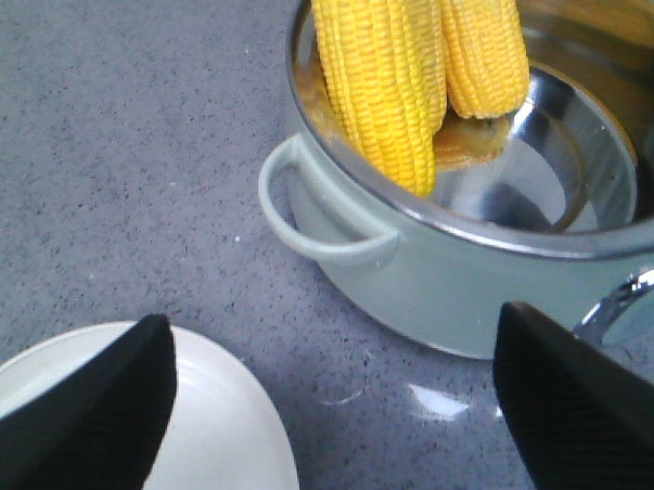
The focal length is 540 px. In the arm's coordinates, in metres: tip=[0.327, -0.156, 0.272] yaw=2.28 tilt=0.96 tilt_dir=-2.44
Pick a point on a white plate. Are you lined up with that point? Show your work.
White plate: pixel (233, 439)
Where the gripper would land if lowered vertically: (325, 471)
Error right in the picture ≈ -0.048 m
Error up in the picture ≈ 0.013 m
Picture right, in the arm's axes = (cos(yaw), sin(yaw)) = (cos(2.28), sin(2.28)) = (-0.651, 0.759)
Picture up, in the arm's axes = (-sin(yaw), cos(yaw)) = (-0.759, -0.651)
Move = error right × picture right + error up × picture up = -0.048 × (-0.651, 0.759) + 0.013 × (-0.759, -0.651) = (0.021, -0.045) m
Target = tip + move = (0.327, -0.156) + (0.021, -0.045) = (0.348, -0.201) m
Length of the move = √(0.021² + (-0.045)²) = 0.050 m
Lined up (within 0.02 m)? 0.050 ≥ 0.02, so no
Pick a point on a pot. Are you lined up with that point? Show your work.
Pot: pixel (434, 286)
Where the gripper would land if lowered vertically: (325, 471)
Error right in the picture ≈ 0.048 m
Error up in the picture ≈ 0.063 m
Picture right, in the arm's axes = (cos(yaw), sin(yaw)) = (cos(2.28), sin(2.28)) = (-0.651, 0.759)
Picture up, in the arm's axes = (-sin(yaw), cos(yaw)) = (-0.759, -0.651)
Move = error right × picture right + error up × picture up = 0.048 × (-0.651, 0.759) + 0.063 × (-0.759, -0.651) = (-0.079, -0.005) m
Target = tip + move = (0.327, -0.156) + (-0.079, -0.005) = (0.248, -0.161) m
Length of the move = √((-0.079)² + (-0.005)²) = 0.079 m
Lined up (within 0.02 m)? 0.079 ≥ 0.02, so no
